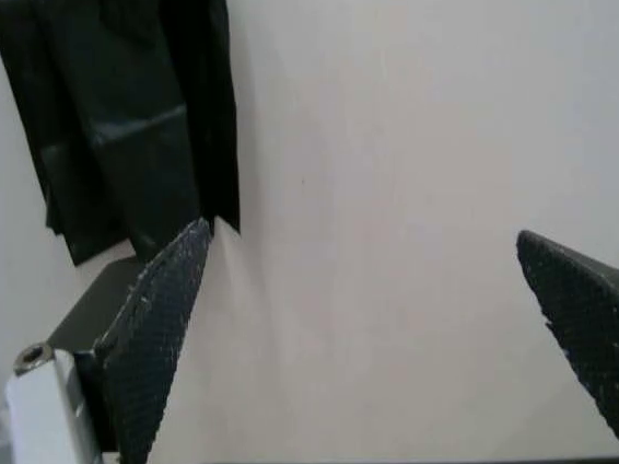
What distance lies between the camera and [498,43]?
434 mm

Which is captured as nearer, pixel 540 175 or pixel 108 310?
pixel 108 310

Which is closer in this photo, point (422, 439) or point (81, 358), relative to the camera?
point (81, 358)

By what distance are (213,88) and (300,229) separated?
181 millimetres

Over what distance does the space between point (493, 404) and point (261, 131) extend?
47.9 cm

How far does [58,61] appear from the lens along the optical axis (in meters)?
0.383

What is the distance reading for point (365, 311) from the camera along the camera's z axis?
1.731 feet

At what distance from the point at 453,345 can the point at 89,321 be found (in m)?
0.548

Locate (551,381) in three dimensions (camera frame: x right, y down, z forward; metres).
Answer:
(0.382, 0.177, 0.550)

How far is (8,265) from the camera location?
520 mm

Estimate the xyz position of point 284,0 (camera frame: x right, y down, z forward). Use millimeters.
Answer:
(-30, -210, 427)

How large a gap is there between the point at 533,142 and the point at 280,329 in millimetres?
403

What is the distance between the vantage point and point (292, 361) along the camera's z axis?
0.551m

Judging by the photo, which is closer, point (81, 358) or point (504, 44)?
point (81, 358)

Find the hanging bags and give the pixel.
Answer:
(112, 104)

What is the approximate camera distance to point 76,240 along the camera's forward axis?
0.439 metres

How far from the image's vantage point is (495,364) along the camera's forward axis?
0.545m

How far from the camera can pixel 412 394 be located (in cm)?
56.0
